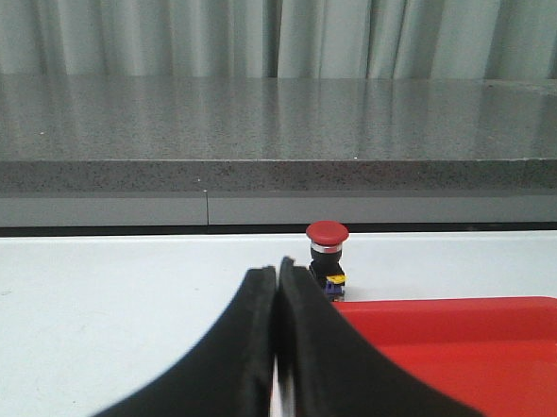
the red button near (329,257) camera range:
42.2 cm.
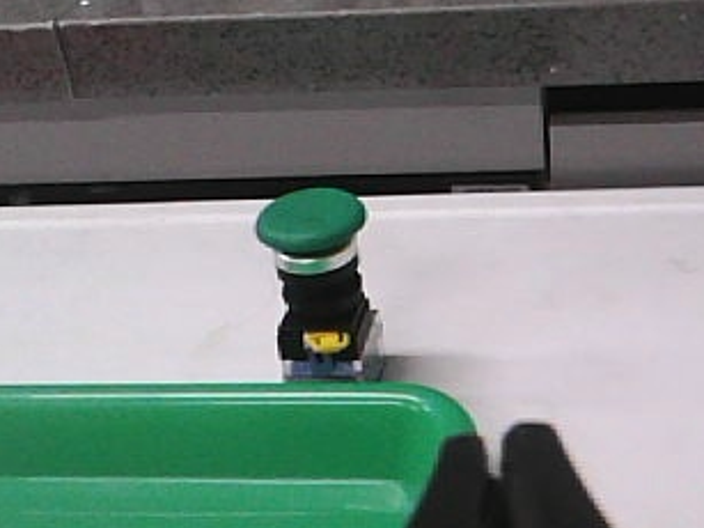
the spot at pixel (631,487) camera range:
36.6 cm.
